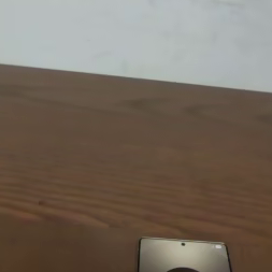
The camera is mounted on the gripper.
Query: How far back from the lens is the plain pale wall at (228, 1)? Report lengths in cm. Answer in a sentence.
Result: That's 53.9 centimetres.
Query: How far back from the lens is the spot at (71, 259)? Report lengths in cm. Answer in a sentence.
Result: That's 28.9 centimetres.
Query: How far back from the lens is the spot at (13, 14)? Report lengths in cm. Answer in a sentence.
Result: That's 57.0 centimetres.
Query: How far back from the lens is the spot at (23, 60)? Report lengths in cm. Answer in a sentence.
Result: That's 61.2 centimetres.
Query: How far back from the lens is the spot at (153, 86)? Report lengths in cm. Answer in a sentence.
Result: That's 59.0 centimetres.
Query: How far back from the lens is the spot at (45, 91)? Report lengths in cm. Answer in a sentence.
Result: That's 54.2 centimetres.
